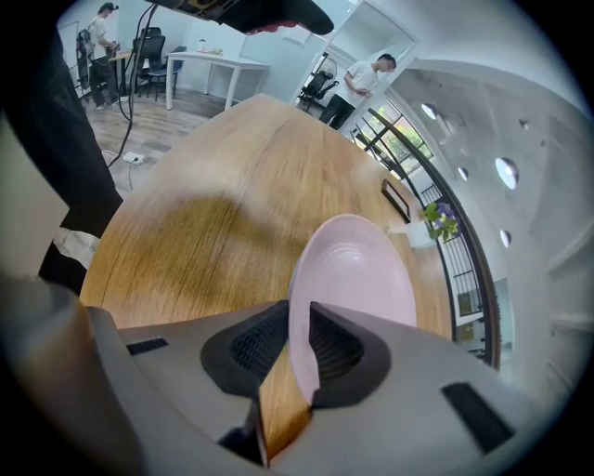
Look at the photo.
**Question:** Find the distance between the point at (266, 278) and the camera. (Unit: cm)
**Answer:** 14.7 centimeters

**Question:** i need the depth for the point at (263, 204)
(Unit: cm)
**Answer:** 18.3 centimeters

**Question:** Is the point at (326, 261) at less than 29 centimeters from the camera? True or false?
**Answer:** true

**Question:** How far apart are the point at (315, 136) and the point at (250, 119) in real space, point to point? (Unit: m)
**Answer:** 0.189 meters

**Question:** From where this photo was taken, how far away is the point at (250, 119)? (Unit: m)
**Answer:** 0.259 meters

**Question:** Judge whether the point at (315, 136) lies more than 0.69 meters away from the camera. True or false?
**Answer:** false

